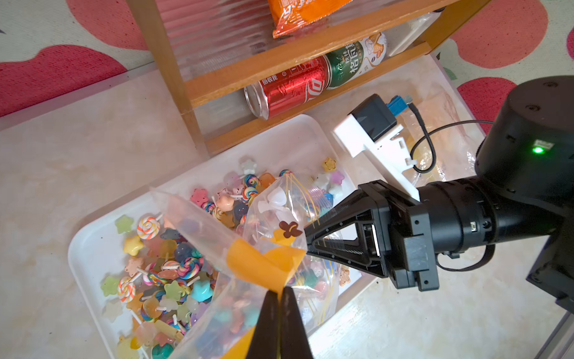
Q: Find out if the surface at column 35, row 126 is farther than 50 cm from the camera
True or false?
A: false
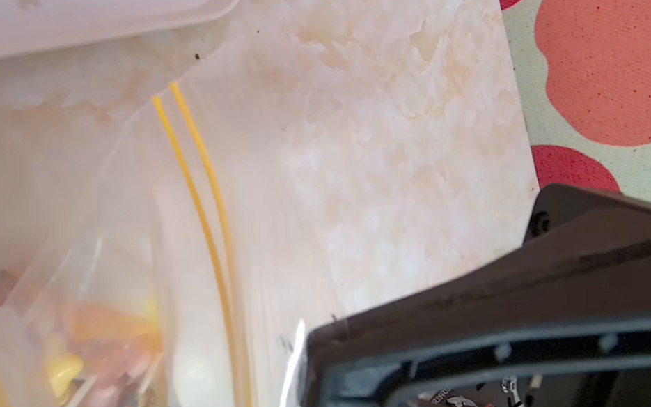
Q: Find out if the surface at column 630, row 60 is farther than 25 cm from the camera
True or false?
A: true
